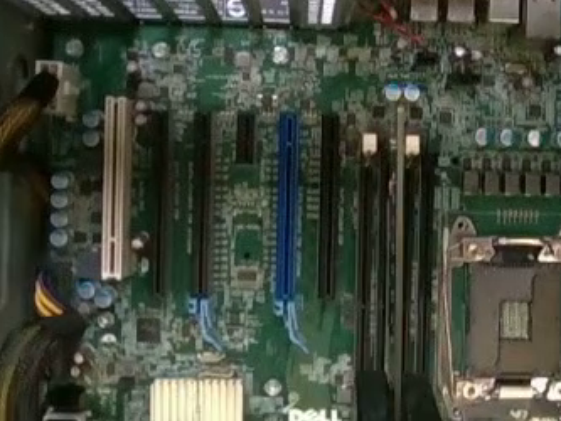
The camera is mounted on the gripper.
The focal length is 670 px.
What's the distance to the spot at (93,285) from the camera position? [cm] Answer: ~32.8 centimetres
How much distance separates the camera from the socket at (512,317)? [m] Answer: ~0.326 metres
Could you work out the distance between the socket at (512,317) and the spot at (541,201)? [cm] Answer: ~6.1 centimetres
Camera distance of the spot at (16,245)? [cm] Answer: ~31.6 centimetres
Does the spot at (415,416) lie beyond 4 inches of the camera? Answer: Yes
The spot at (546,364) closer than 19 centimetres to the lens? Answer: No
